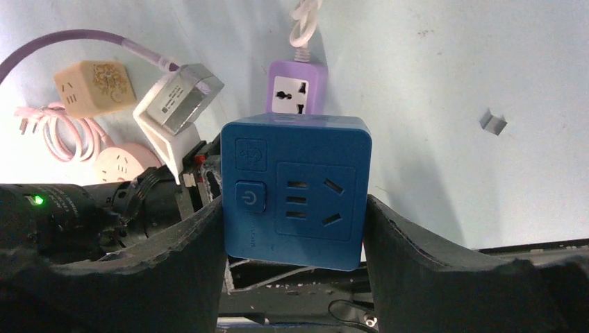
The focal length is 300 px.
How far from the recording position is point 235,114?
34.0 centimetres

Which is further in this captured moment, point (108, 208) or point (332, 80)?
point (332, 80)

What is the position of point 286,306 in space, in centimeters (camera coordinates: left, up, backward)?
(1.4, -18.4, -39.0)

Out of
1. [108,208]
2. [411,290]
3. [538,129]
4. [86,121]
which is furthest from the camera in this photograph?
[86,121]

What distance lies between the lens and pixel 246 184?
0.115 m

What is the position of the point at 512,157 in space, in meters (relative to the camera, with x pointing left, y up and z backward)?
(-0.187, 0.008, -0.257)

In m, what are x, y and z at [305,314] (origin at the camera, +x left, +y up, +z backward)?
(-0.011, -0.190, -0.383)

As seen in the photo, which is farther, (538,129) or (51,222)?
(538,129)

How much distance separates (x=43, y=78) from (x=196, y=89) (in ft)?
1.346

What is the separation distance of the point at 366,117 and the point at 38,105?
1.641 ft

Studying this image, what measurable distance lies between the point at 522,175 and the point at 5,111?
728 mm

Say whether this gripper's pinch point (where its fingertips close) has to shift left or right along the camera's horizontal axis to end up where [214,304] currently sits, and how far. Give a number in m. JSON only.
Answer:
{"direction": "left", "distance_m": 0.031}

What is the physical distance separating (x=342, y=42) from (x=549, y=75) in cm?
16.9

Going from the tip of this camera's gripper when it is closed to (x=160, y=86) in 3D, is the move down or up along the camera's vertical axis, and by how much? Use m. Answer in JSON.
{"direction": "up", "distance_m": 0.068}

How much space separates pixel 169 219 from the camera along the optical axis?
0.698ft

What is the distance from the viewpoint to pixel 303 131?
10.8cm

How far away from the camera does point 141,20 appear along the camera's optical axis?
1.147 feet

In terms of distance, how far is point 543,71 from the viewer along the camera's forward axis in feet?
0.764

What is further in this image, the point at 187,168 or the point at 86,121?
the point at 86,121

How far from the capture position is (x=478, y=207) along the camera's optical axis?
0.277 m

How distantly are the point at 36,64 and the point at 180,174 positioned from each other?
419 mm

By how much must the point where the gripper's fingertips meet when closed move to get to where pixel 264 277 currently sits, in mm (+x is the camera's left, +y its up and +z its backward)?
(41, -128, -242)

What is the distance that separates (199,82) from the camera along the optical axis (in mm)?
185

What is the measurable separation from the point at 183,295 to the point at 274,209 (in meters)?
0.045

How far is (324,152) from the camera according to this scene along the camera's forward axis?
0.356ft

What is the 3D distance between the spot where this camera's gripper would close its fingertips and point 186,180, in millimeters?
85

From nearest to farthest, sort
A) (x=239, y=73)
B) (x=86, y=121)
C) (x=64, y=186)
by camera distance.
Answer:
(x=64, y=186)
(x=239, y=73)
(x=86, y=121)
